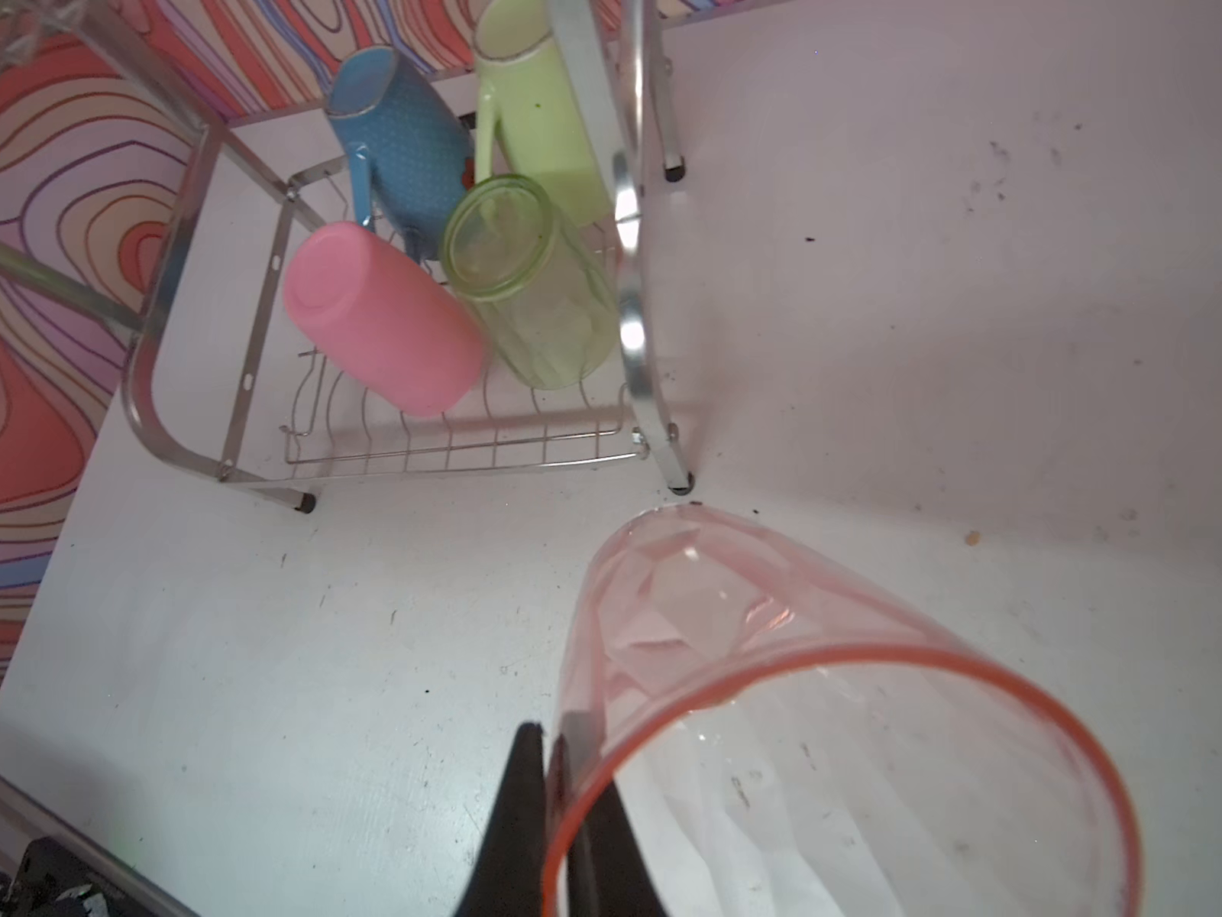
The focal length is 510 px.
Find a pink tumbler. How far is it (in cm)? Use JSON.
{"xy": [372, 310], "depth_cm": 26.3}
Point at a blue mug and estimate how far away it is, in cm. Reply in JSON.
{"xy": [397, 128], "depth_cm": 29.8}
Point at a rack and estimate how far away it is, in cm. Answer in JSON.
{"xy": [601, 422], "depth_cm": 35.7}
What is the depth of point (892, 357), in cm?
30.0
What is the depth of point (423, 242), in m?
0.36
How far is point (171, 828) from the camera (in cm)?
39.1
